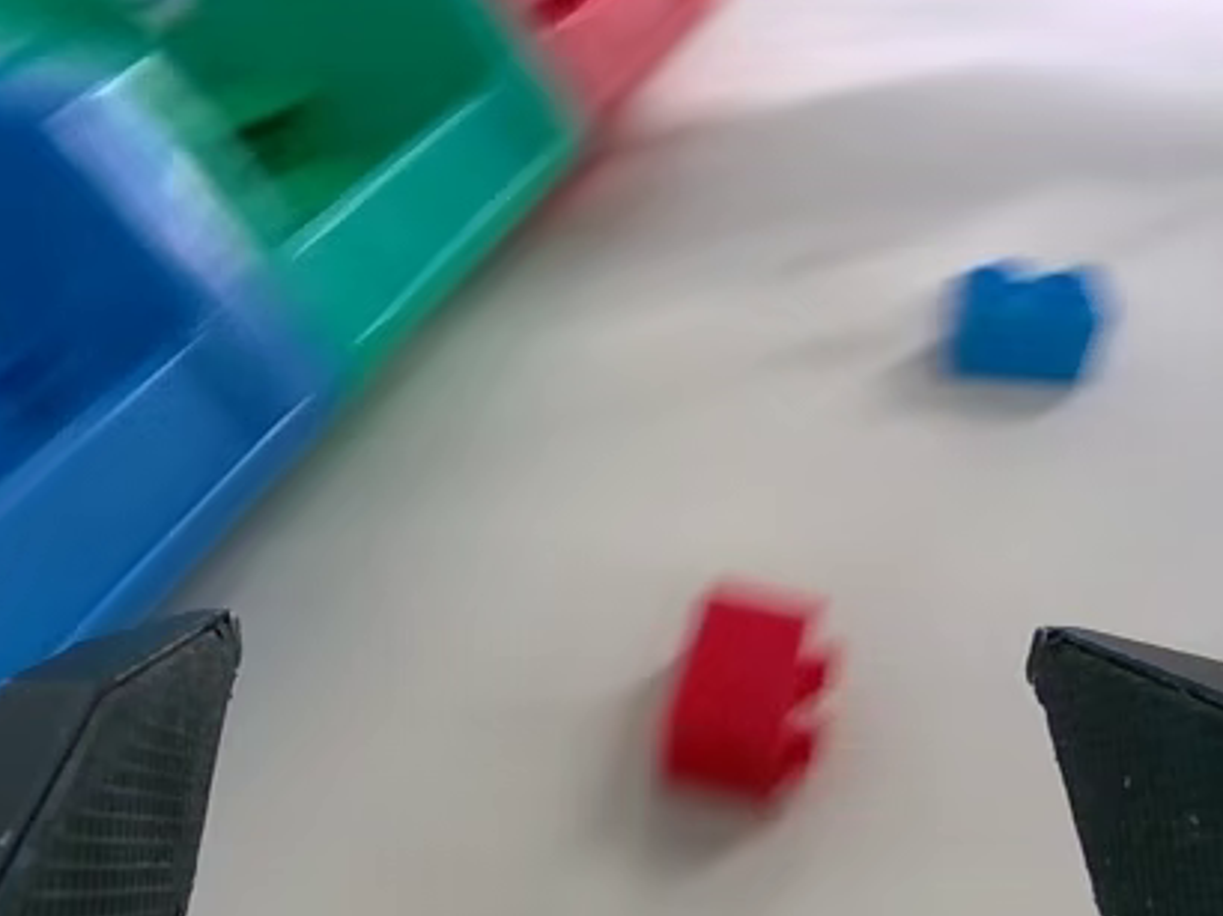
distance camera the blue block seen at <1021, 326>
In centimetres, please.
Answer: 26.0 cm.
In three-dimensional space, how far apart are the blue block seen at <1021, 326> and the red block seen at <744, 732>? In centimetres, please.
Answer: 13.4 cm.
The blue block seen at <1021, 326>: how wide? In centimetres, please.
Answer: 3.1 cm.
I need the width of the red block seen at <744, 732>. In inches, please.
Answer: 0.8 in.
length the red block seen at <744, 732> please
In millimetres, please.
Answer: 34 mm.
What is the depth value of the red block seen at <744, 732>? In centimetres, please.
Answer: 18.3 cm.
